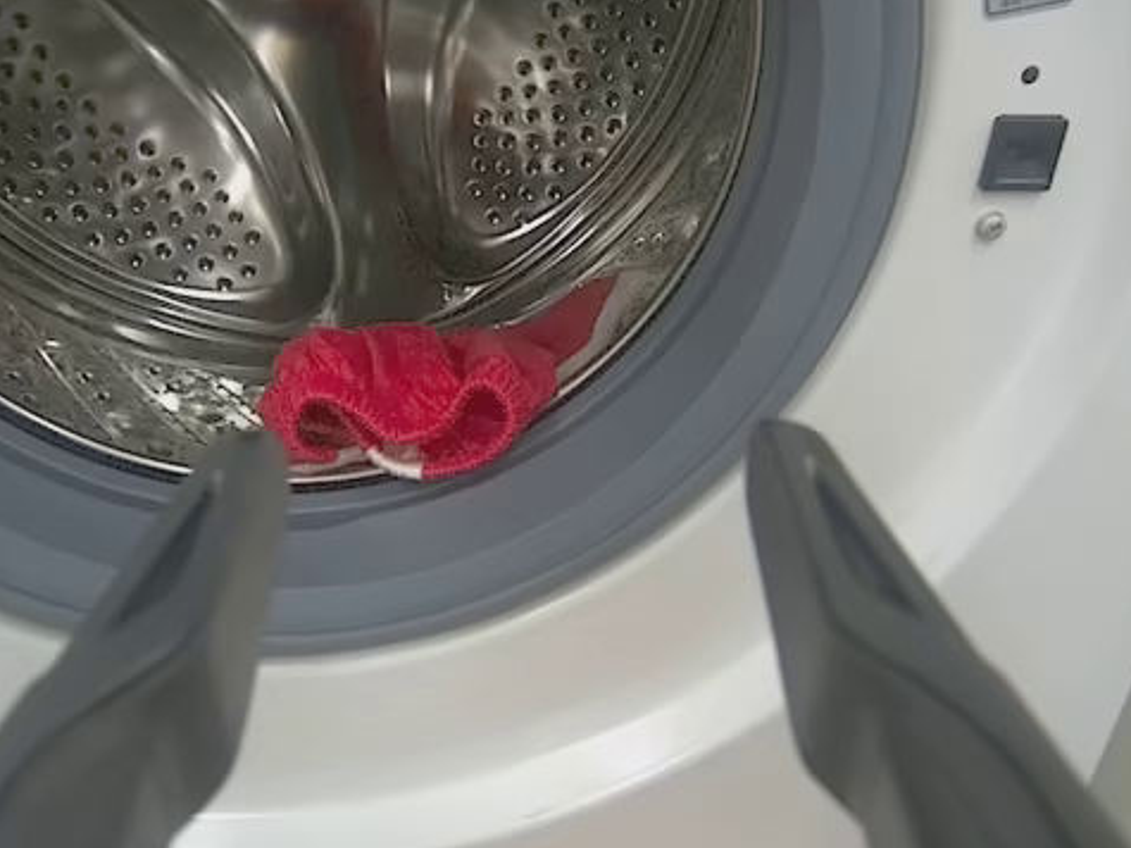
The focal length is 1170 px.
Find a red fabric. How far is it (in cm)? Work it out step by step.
Pixel: (410, 389)
Edges: (432, 329), (456, 472)
Apparent span = √((456 - 432)² + (472 - 329)²) = 145 px
Real span ≈ 4.9 cm
Distance = focal length × real span / apparent span = 1170 × 4.9 / 145 = 39.5 cm
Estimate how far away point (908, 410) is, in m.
0.360
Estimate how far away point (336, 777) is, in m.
0.389
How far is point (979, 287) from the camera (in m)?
0.343
